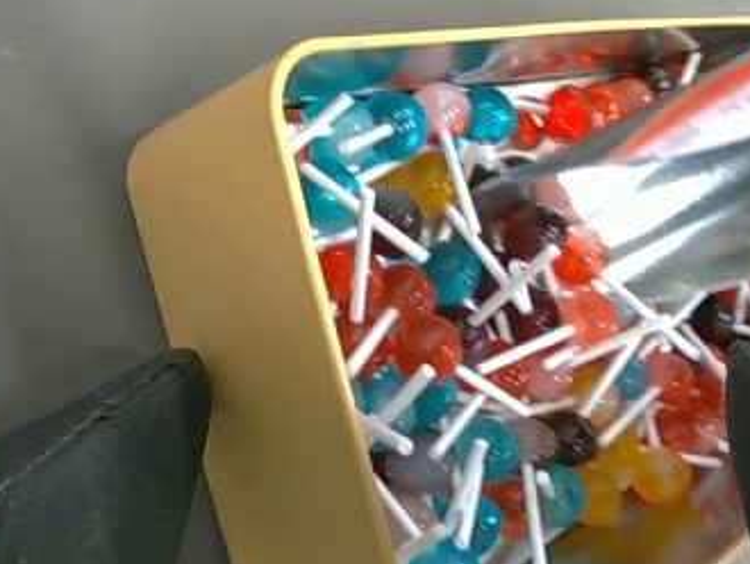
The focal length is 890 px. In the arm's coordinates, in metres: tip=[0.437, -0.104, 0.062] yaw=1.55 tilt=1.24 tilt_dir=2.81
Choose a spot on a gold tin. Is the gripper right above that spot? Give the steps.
Gold tin: pixel (223, 462)
Where the gripper would land: (380, 383)
Offset right in the picture ≈ -0.027 m
Offset up in the picture ≈ -0.015 m
Picture right, in the arm's axes = (cos(yaw), sin(yaw)) = (cos(1.55), sin(1.55)) = (0.021, 1.000)
Picture up, in the arm's axes = (-sin(yaw), cos(yaw)) = (-1.000, 0.021)
Move = offset right × picture right + offset up × picture up = -0.027 × (0.021, 1.000) + (-0.015) × (-1.000, 0.021) = (0.014, -0.027) m
New position = tip + move = (0.437, -0.104) + (0.014, -0.027) = (0.451, -0.131) m
Length of the move = √(0.014² + (-0.027)²) = 0.030 m
Lined up (within 0.02 m)? 0.030 ≥ 0.02, so no
